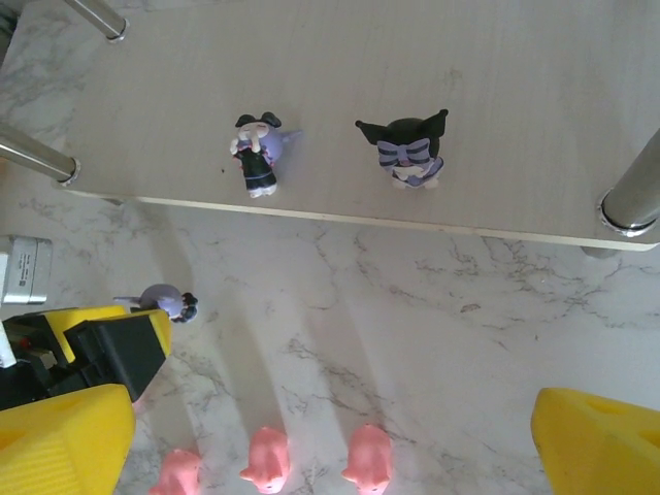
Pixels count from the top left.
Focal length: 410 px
Which side should the gripper move toward to decrease its distance from the dark purple-and-white figurine near (161, 296)?
Left
From the gripper, is the pale board near (547, 85) toward the left or right edge of the image?
Right
The pale board near (547, 85) stays where it is. Does the dark purple-and-white figurine near (161, 296) need to move up or down in the image to get there?
Up
